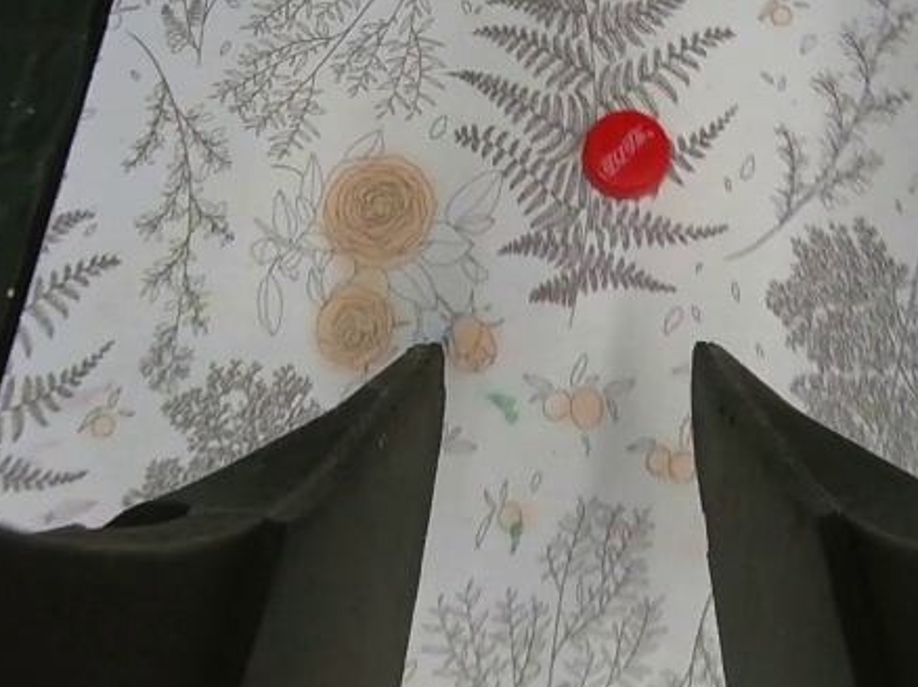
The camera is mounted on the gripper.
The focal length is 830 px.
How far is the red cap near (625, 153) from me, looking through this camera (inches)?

10.9 in.

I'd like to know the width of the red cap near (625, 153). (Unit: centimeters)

2.9 cm.

